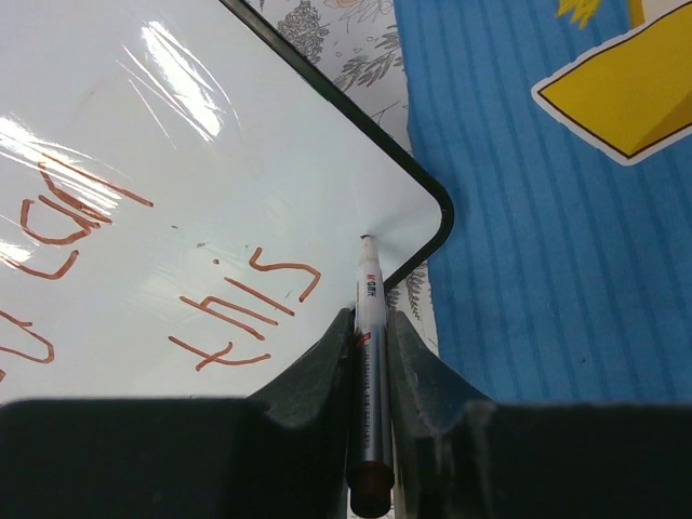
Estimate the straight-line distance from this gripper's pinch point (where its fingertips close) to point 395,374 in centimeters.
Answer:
5.2

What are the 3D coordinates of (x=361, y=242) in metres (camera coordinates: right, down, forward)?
(0.007, -0.007, 0.207)

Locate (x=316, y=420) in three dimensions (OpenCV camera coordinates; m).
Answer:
(-0.004, 0.022, 0.064)

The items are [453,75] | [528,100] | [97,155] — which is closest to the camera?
[97,155]

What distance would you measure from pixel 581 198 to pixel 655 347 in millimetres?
69

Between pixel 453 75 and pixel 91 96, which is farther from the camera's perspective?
pixel 453 75

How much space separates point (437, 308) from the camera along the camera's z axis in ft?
0.75

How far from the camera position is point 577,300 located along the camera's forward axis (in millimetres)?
189

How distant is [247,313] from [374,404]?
0.472ft

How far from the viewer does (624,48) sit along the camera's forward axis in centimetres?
20.0

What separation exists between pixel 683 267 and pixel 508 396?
87mm

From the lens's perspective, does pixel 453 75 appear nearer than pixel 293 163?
No

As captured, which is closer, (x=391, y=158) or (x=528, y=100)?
(x=391, y=158)

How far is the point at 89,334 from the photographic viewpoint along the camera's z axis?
0.24 metres

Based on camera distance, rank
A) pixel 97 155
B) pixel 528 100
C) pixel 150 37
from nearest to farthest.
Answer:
pixel 150 37 → pixel 97 155 → pixel 528 100

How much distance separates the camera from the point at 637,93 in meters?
0.19

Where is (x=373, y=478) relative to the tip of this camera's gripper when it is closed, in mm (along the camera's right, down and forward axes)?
(-4, 22, -60)

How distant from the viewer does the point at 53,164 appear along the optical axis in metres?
0.19

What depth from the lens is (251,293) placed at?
0.751ft

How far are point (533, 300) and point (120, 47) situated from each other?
0.19m

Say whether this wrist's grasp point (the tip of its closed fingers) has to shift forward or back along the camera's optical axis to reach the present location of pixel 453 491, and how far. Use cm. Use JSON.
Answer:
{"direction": "back", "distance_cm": 10.2}

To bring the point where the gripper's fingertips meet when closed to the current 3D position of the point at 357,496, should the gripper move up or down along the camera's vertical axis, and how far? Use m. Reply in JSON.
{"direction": "down", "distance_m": 0.025}

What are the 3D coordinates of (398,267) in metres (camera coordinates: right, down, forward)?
(0.025, 0.004, 0.222)

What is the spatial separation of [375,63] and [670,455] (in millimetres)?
297

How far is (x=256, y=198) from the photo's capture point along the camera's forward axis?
202mm

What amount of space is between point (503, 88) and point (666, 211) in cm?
9.7

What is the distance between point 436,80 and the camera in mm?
250
